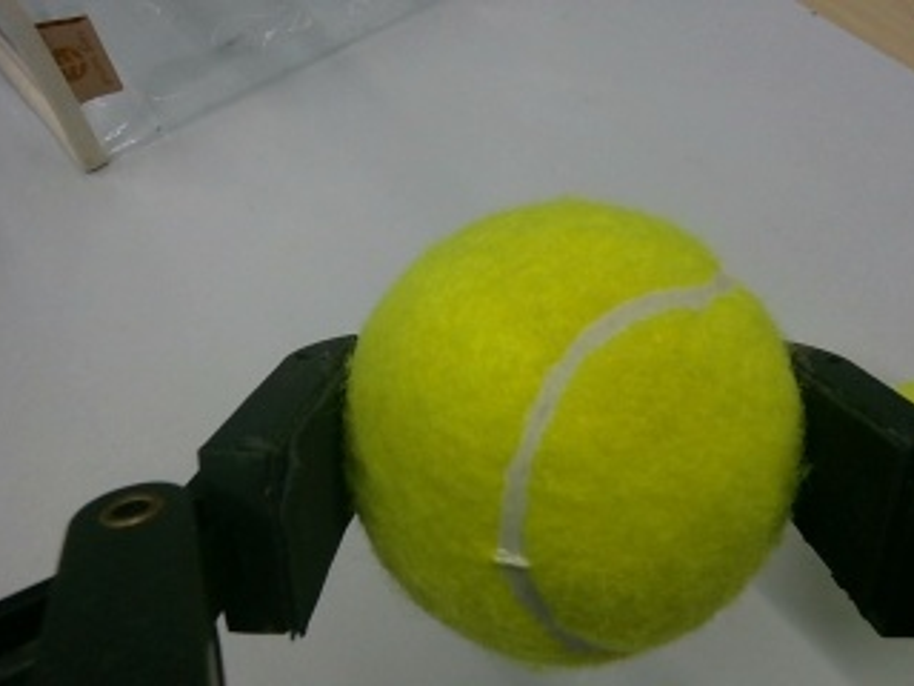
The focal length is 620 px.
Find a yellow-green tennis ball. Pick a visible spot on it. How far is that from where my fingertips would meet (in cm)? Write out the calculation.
Where the fingertips would meet: pixel (556, 378), depth ≈ 11.2 cm
Yellow-green tennis ball: pixel (578, 410), depth ≈ 6.9 cm
Ahead = object depth − fingertip depth = 6.9 − 11.2 = -4.3 cm
Right of the fingertips ≈ -0.1 cm
Down from the fingertips ≈ 0.1 cm
Straight-line distance = √(ahead² + right² + down²) = √((-4.3)² + (-0.1)² + 0.1²) = 4.3 cm
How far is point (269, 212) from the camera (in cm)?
25.4
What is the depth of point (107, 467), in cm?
20.2
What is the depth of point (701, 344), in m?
0.073
